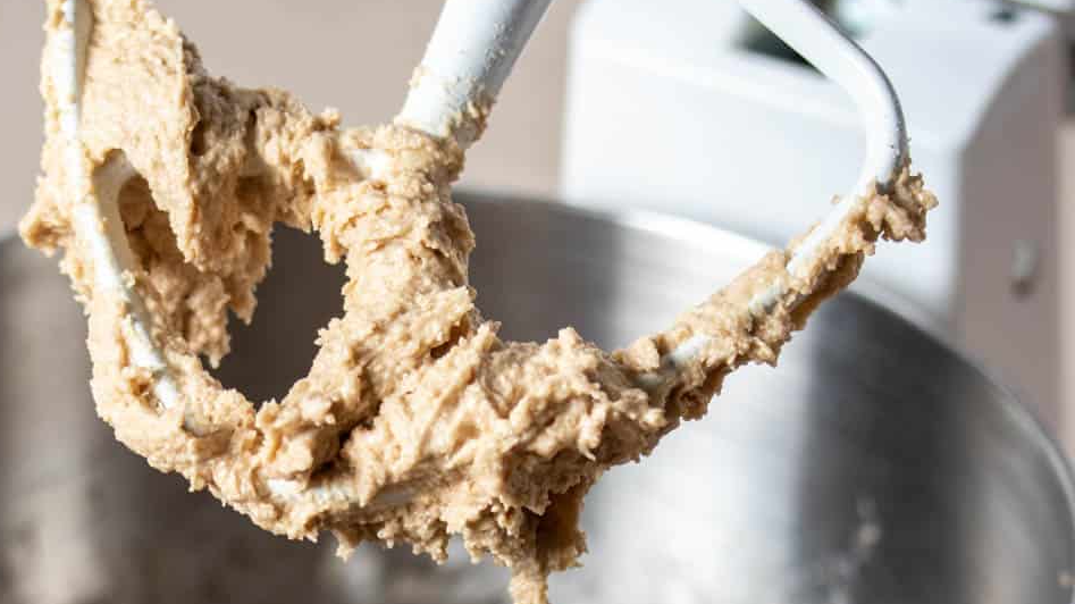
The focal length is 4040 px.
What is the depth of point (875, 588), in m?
0.818
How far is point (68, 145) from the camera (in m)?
0.641
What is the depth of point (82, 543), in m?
0.858
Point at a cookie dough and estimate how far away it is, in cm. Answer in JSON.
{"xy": [408, 300], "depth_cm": 62.3}
